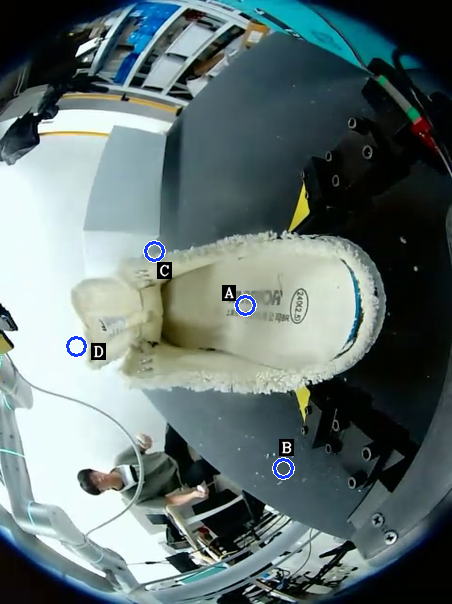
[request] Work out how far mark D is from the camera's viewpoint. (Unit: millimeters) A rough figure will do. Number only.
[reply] 1147
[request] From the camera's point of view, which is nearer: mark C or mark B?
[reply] mark B
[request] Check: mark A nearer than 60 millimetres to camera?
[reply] no
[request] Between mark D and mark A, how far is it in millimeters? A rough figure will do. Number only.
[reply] 1523
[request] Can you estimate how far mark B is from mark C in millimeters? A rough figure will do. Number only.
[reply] 392
